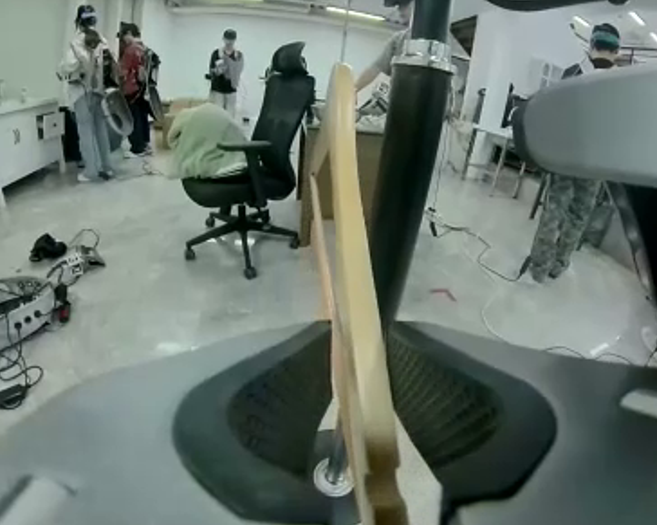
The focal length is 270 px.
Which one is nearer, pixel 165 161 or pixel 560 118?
pixel 560 118

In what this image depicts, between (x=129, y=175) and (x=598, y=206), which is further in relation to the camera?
(x=129, y=175)

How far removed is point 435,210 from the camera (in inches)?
95.11

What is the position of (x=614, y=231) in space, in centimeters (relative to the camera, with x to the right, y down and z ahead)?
(271.5, -11.7, 180.8)

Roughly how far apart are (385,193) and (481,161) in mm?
3966

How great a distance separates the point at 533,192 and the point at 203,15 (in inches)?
253.42

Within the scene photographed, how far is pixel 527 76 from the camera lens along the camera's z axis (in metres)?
2.830

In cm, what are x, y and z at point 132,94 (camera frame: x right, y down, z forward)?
(-229.6, -172.6, 239.6)

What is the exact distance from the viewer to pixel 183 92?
4.267 metres

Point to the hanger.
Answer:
[352,329]

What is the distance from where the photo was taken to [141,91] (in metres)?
2.438

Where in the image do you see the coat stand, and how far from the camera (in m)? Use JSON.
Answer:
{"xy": [421, 94], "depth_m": 0.174}

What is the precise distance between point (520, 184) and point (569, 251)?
181.4 cm

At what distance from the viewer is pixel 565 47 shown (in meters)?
2.498

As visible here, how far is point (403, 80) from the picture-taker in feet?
0.567

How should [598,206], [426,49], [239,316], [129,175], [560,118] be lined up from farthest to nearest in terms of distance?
[129,175], [598,206], [239,316], [426,49], [560,118]

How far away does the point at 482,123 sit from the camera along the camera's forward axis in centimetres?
313.0

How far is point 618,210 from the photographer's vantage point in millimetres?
1704

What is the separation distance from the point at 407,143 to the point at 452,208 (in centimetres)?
261.1
